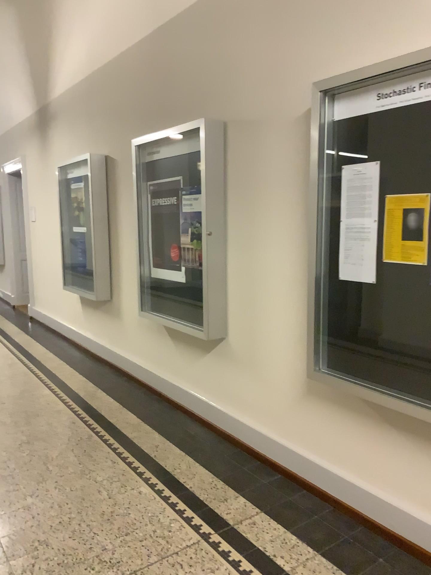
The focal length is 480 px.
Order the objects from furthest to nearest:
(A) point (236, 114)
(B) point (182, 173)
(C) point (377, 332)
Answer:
(B) point (182, 173), (A) point (236, 114), (C) point (377, 332)

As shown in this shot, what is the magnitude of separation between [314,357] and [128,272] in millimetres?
2441

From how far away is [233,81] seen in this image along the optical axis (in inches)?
121

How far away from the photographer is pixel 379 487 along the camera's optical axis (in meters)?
2.37

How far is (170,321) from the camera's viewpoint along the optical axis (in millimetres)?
3838

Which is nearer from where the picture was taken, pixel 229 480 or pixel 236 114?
pixel 229 480

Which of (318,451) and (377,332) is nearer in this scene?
(377,332)

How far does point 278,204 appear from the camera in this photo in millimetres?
2826

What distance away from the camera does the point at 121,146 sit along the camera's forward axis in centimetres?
445

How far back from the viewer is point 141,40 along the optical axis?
13.5 feet

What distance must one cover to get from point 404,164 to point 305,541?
1.82 m

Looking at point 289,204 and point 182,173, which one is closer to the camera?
point 289,204

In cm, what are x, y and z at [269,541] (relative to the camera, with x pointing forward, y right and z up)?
(232, 27, -126)

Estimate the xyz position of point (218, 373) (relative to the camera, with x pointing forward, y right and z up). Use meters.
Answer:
(3.49, 0.02, -0.67)

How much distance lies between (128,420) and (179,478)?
3.17 feet

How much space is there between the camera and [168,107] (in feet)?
12.4

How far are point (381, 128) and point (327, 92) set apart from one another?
35 centimetres

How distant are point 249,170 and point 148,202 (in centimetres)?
130

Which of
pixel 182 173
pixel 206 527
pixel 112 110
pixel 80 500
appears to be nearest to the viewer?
pixel 206 527

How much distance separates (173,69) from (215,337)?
2065mm

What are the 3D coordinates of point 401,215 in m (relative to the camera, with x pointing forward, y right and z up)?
(2.08, 0.81, 0.28)

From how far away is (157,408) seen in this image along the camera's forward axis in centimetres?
395

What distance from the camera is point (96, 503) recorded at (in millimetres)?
2637
